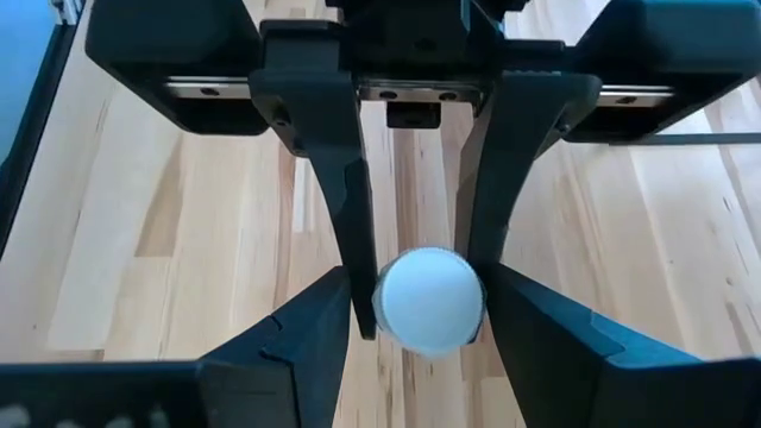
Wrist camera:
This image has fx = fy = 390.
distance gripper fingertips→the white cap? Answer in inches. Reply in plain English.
approx 0.8 inches

